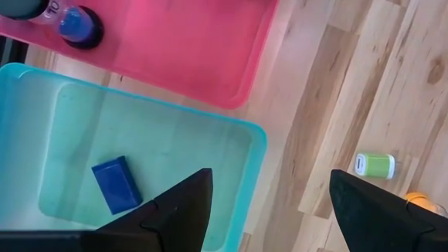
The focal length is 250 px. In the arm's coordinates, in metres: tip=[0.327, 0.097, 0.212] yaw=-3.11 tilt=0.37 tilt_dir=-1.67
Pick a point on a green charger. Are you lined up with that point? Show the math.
Green charger: pixel (376, 164)
Where the gripper would land: (249, 159)
Offset right in the image ≈ 0.149 m
Offset up in the image ≈ -0.005 m
Image right, in the arm's axes = (cos(yaw), sin(yaw)) = (cos(-3.11), sin(-3.11)) = (-1.000, -0.032)
Image up, in the arm's axes = (-sin(yaw), cos(yaw)) = (0.032, -1.000)
Move = offset right × image right + offset up × image up = 0.149 × (-1.000, -0.032) + (-0.005) × (0.032, -1.000) = (-0.149, 0.000) m
Goal = tip + move = (0.327, 0.097) + (-0.149, 0.000) = (0.178, 0.097) m
Length of the move = √((-0.149)² + 0.000²) = 0.149 m
Lined up (within 0.02 m)? 0.149 ≥ 0.02, so no
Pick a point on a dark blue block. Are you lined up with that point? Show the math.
Dark blue block: pixel (117, 184)
Where the gripper would land: (249, 159)
Offset right in the image ≈ -0.156 m
Offset up in the image ≈ -0.027 m
Image right, in the arm's axes = (cos(yaw), sin(yaw)) = (cos(-3.11), sin(-3.11)) = (-1.000, -0.032)
Image up, in the arm's axes = (-sin(yaw), cos(yaw)) = (0.032, -1.000)
Move = offset right × image right + offset up × image up = -0.156 × (-1.000, -0.032) + (-0.027) × (0.032, -1.000) = (0.155, 0.032) m
Goal = tip + move = (0.327, 0.097) + (0.155, 0.032) = (0.482, 0.129) m
Length of the move = √(0.155² + 0.032²) = 0.158 m
Lined up (within 0.02 m)? 0.158 ≥ 0.02, so no
